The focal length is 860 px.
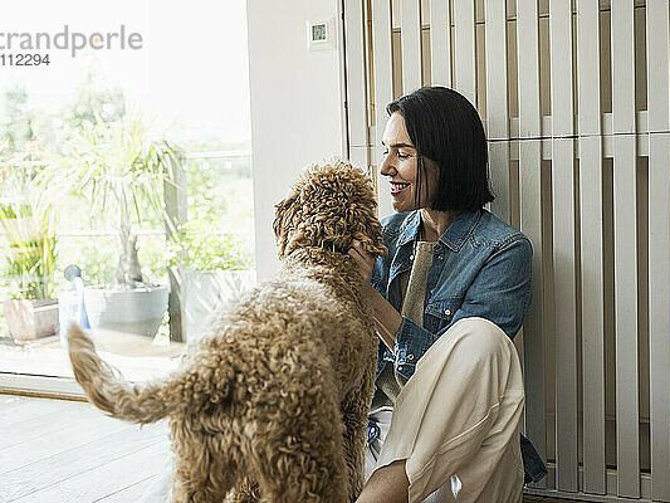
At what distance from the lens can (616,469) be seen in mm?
2344

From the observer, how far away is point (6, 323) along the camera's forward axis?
4062 mm

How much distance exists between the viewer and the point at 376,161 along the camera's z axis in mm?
2599

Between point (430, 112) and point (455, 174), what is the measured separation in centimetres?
17

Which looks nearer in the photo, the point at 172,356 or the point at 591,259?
the point at 591,259

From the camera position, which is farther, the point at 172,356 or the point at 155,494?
the point at 172,356

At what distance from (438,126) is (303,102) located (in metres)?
0.77

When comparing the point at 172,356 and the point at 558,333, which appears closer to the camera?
the point at 558,333

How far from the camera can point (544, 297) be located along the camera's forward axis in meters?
2.39

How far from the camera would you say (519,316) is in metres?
2.16

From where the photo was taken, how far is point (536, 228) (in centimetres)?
237

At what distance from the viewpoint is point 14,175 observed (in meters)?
4.01

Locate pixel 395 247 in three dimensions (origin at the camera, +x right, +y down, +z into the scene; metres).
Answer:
(0.17, -0.01, 2.38)

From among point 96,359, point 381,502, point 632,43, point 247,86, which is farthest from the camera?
point 247,86

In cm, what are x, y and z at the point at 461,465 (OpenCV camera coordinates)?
(29, 49, 198)

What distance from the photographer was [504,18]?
93.5 inches

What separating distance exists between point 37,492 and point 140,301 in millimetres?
1327

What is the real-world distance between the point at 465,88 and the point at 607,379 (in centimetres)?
90

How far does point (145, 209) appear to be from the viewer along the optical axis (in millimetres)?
3760

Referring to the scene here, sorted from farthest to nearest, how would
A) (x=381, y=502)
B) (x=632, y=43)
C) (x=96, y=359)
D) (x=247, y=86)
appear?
(x=247, y=86), (x=632, y=43), (x=381, y=502), (x=96, y=359)

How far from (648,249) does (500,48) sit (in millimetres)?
678

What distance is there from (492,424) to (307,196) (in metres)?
0.67

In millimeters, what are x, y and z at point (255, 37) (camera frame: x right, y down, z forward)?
(-268, -725, 2919)
